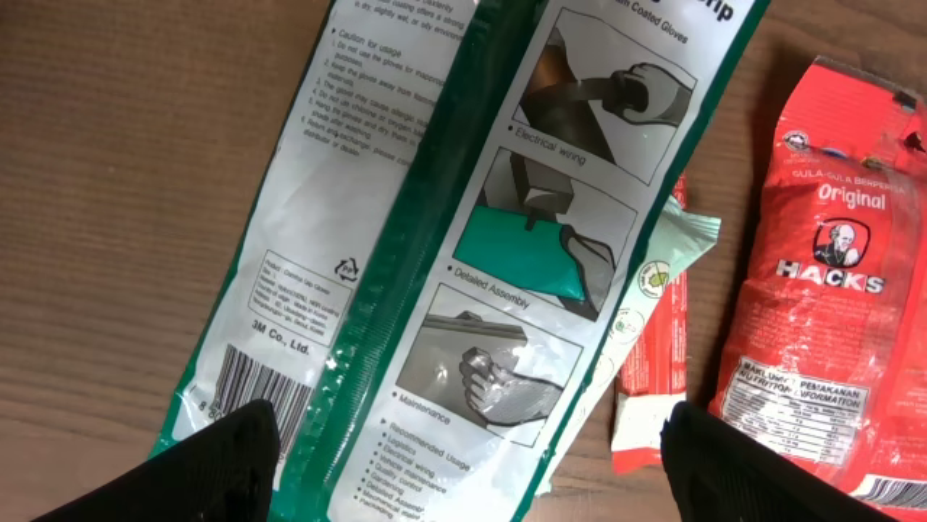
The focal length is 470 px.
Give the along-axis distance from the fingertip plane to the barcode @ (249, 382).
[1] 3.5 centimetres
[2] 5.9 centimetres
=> 2
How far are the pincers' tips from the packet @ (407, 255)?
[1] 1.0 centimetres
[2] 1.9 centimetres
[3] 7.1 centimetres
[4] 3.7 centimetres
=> 3
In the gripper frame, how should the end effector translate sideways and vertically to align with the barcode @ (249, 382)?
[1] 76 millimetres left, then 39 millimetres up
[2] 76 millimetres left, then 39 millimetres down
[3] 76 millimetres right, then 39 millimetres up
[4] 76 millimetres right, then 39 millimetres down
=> 2
